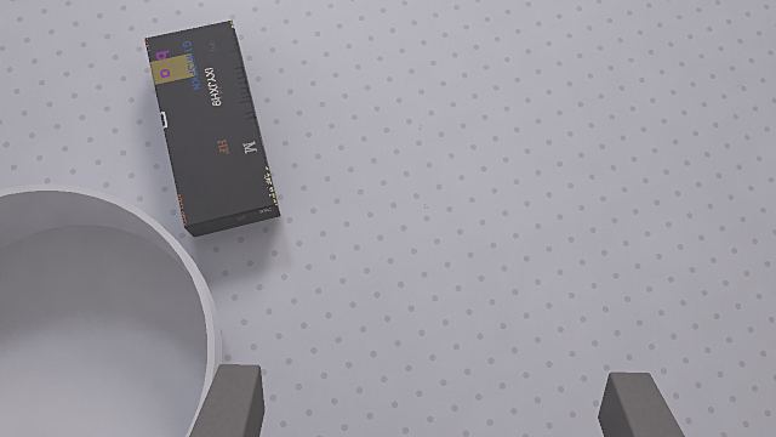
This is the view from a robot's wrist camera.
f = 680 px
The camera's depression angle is 76 deg.
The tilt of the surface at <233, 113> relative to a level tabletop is 0 deg.
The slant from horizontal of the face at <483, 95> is 0 deg.
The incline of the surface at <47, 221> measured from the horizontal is 78 deg.
